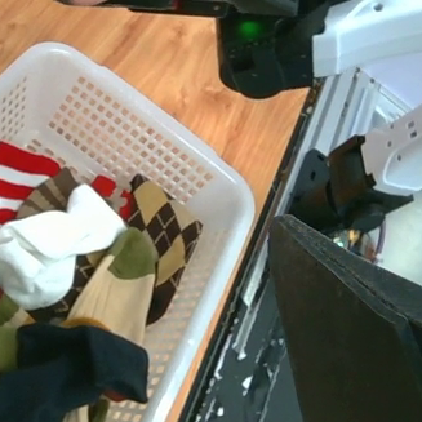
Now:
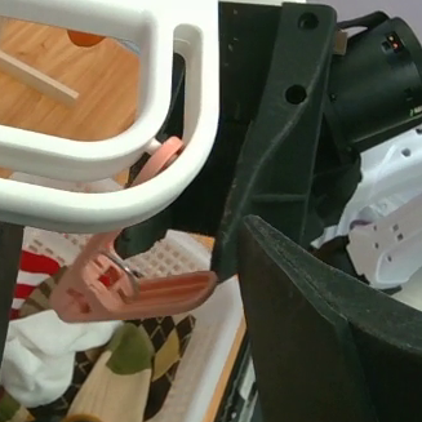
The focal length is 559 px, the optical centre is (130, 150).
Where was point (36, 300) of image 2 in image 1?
[35, 201]
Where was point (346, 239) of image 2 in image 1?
[362, 139]
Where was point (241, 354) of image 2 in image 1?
[246, 263]
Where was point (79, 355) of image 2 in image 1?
[80, 259]
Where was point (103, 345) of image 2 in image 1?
[106, 249]
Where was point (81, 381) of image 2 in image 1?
[83, 284]
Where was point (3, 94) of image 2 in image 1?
out of view
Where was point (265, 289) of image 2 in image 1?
on the gripper
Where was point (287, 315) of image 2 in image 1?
on the gripper
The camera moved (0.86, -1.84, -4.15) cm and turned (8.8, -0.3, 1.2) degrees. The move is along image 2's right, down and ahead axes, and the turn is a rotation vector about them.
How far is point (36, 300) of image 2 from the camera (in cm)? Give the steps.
In image 1: (35, 201)
Lens distortion: small
Corrected for the turn = (35, 201) rotated by (-8.8, 0.3, -1.2) degrees = (38, 291)
Shift in y = 291 - 300 = -9 px, too small to triangulate
Depth ~ 56.0 cm
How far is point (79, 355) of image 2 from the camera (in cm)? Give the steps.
In image 1: (80, 259)
Lens distortion: small
Corrected for the turn = (80, 259) rotated by (-8.8, 0.3, -1.2) degrees = (84, 353)
Shift in x = 84 - 79 = 5 px, too small to triangulate
Depth ~ 52.6 cm
